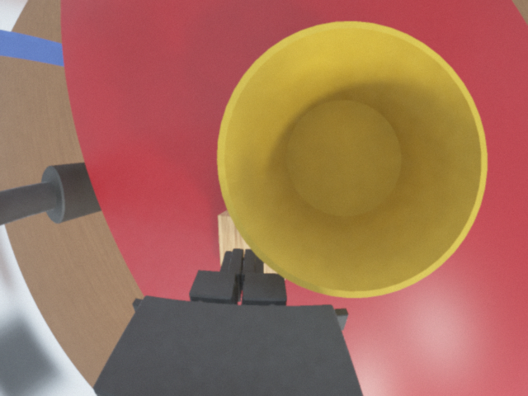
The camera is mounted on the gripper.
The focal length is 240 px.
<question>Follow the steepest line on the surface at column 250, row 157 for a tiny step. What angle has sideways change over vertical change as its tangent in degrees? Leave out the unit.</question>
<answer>6</answer>
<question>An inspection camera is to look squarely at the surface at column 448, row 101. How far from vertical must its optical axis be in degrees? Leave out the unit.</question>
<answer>85</answer>
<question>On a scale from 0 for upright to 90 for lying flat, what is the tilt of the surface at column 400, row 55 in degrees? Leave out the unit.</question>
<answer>5</answer>
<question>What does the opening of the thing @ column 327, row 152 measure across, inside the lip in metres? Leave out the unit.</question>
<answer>0.113</answer>
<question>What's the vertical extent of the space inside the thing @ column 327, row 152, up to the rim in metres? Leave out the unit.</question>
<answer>0.092</answer>
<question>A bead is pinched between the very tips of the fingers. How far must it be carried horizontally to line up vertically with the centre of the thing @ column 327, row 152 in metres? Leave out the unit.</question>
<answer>0.099</answer>
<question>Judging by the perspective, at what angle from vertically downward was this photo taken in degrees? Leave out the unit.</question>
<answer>18</answer>
